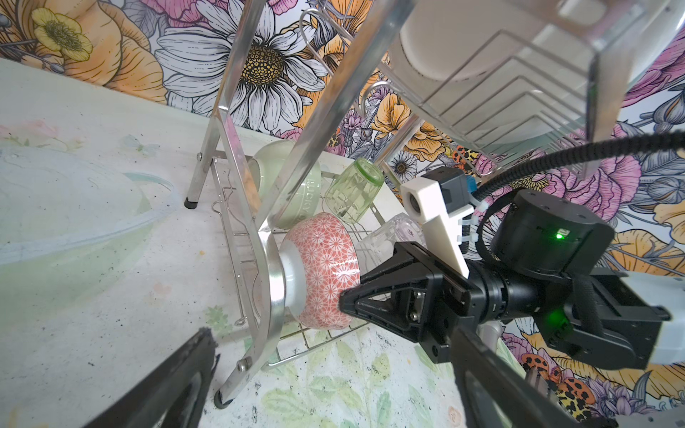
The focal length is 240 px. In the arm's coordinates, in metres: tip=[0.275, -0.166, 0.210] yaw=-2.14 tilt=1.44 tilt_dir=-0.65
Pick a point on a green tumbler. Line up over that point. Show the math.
Green tumbler: pixel (353, 190)
Spot straight below the gripper: below the image
Error right in the image ≈ 0.100 m
Error up in the image ≈ 0.306 m
Image right, in the arm's axes = (cos(yaw), sin(yaw)) = (cos(-2.14), sin(-2.14)) = (-0.539, -0.842)
Image up, in the arm's axes = (-sin(yaw), cos(yaw)) = (0.842, -0.539)
Move = error right · image right + error up · image up = 0.100 · (-0.539, -0.842) + 0.306 · (0.842, -0.539) = (0.204, -0.249) m
Target = tip + move = (0.275, -0.166) + (0.204, -0.249) = (0.479, -0.415) m
Distance to move = √(0.204² + (-0.249)²) = 0.322 m
Lined up before the move (within 0.02 m)? 0.322 ≥ 0.02, so no
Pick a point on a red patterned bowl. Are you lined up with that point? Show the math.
Red patterned bowl: pixel (319, 237)
Spot straight below the gripper: below the image
Error right in the image ≈ 0.021 m
Error up in the image ≈ 0.119 m
Image right, in the arm's axes = (cos(yaw), sin(yaw)) = (cos(-2.14), sin(-2.14)) = (-0.539, -0.842)
Image up, in the arm's axes = (-sin(yaw), cos(yaw)) = (0.842, -0.539)
Move = error right · image right + error up · image up = 0.021 · (-0.539, -0.842) + 0.119 · (0.842, -0.539) = (0.089, -0.082) m
Target = tip + move = (0.275, -0.166) + (0.089, -0.082) = (0.364, -0.248) m
Distance to move = √(0.089² + (-0.082)²) = 0.121 m
Lined up (within 0.02 m)? 0.121 ≥ 0.02, so no
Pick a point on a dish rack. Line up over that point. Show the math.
Dish rack: pixel (367, 45)
Spot straight below the gripper: below the image
Error right in the image ≈ -0.034 m
Error up in the image ≈ 0.081 m
Image right, in the arm's axes = (cos(yaw), sin(yaw)) = (cos(-2.14), sin(-2.14)) = (-0.539, -0.842)
Image up, in the arm's axes = (-sin(yaw), cos(yaw)) = (0.842, -0.539)
Move = error right · image right + error up · image up = -0.034 · (-0.539, -0.842) + 0.081 · (0.842, -0.539) = (0.087, -0.015) m
Target = tip + move = (0.275, -0.166) + (0.087, -0.015) = (0.362, -0.181) m
Distance to move = √(0.087² + (-0.015)²) = 0.088 m
Lined up before the move (within 0.02 m)? 0.088 ≥ 0.02, so no
